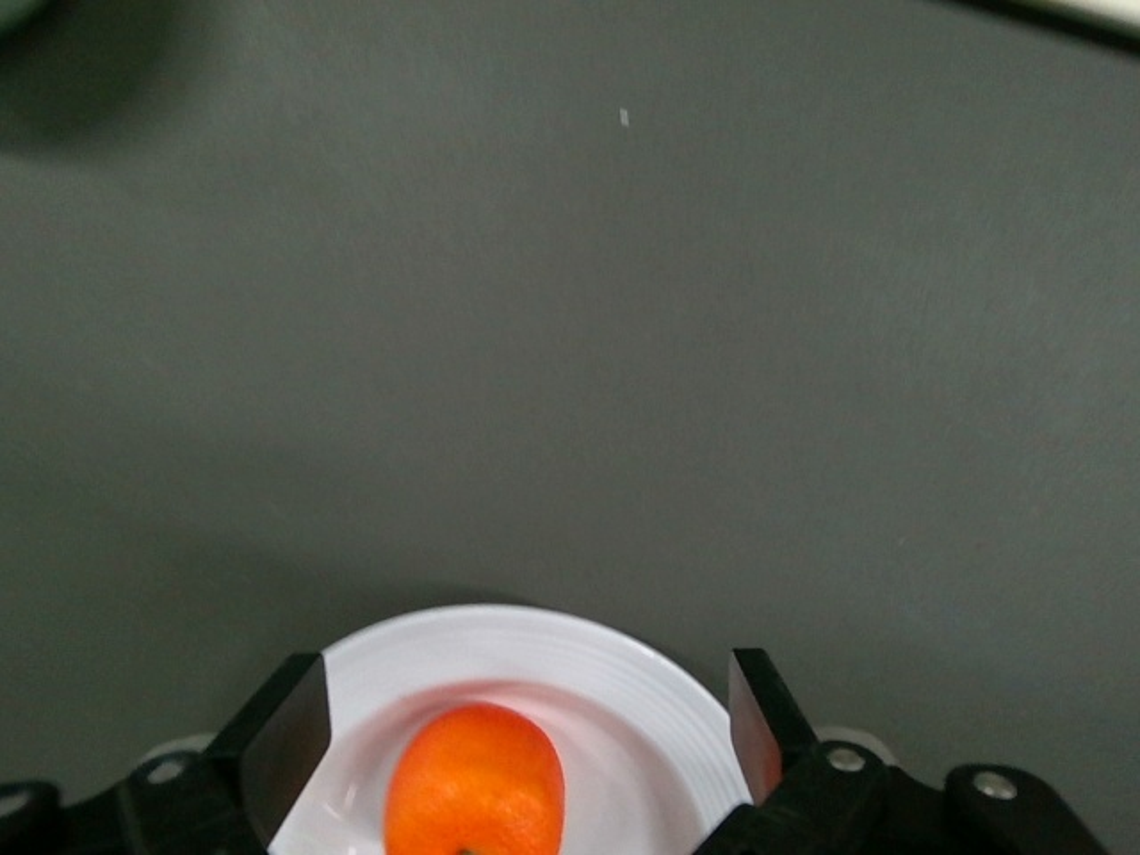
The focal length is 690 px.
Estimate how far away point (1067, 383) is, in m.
0.27
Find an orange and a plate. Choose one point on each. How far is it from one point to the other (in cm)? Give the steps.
Orange: pixel (472, 782), depth ≈ 23.6 cm
Plate: pixel (588, 686), depth ≈ 26.1 cm
Gap across the image ≈ 4.7 cm
Depth gap = 26.1 − 23.6 = 2.5 cm
Straight-line distance = √(gap across the image² + depth gap²) = √(4.7² + 2.5²) = 5.3 cm
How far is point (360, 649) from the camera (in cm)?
25.3
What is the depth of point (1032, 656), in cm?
28.4
